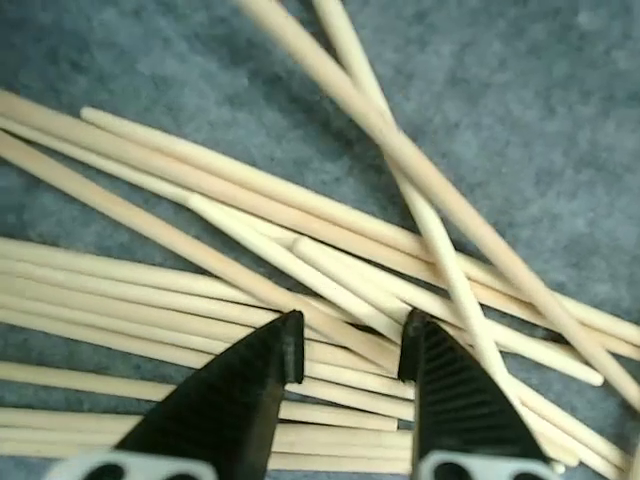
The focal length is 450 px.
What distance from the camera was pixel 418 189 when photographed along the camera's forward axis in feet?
0.372

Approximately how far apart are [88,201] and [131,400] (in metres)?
0.070

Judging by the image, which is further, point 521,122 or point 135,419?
point 135,419

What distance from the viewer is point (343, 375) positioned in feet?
0.454

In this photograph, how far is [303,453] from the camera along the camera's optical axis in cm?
15.2

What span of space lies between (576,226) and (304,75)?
0.083 m

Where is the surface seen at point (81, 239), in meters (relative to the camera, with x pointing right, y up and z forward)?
(-0.070, 0.000, 0.128)

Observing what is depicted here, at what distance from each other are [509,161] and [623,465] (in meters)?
0.114

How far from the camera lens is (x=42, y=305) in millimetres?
132

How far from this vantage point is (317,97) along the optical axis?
4.42 inches

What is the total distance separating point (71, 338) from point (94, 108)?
72mm

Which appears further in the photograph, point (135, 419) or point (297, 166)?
point (135, 419)

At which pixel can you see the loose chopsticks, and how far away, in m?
(201,191), 0.117 m

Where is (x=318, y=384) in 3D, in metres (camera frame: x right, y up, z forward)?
(-0.004, -0.045, 0.141)

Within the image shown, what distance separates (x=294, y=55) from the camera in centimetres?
9.9

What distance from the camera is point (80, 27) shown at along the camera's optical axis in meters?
0.108

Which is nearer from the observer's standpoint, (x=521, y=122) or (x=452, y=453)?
(x=452, y=453)

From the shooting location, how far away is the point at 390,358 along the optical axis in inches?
5.34
